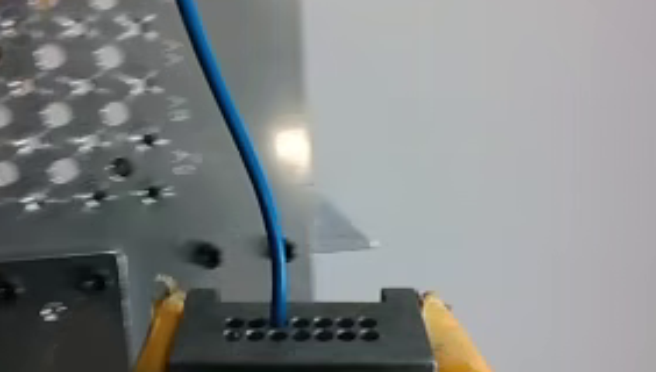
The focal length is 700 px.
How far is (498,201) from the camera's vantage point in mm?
335

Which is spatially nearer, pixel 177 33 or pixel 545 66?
pixel 177 33

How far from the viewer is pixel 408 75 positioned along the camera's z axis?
1.022 feet

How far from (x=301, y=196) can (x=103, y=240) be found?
77 millimetres

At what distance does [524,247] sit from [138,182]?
0.19 metres

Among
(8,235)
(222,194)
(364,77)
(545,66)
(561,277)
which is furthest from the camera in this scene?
(561,277)

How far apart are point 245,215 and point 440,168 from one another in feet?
0.33

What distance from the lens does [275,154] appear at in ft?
0.89

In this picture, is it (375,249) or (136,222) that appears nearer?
(136,222)

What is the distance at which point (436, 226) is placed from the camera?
1.083ft

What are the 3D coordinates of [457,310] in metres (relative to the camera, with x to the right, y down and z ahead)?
(0.063, 0.061, 0.344)

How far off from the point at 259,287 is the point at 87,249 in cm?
6.7

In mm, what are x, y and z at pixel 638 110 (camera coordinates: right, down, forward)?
(149, -36, 351)

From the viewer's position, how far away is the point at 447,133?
1.056 feet

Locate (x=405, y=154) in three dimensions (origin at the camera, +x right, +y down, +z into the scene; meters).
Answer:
(0.035, -0.014, 0.319)

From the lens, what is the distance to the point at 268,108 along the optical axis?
0.881 feet

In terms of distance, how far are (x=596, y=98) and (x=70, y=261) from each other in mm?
248

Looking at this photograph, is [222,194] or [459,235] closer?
[222,194]

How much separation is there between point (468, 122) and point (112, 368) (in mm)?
186

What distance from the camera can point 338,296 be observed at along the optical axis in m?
0.32

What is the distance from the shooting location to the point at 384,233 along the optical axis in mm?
323

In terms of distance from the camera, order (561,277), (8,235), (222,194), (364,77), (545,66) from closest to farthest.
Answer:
1. (8,235)
2. (222,194)
3. (364,77)
4. (545,66)
5. (561,277)

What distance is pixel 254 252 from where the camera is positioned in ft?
0.89
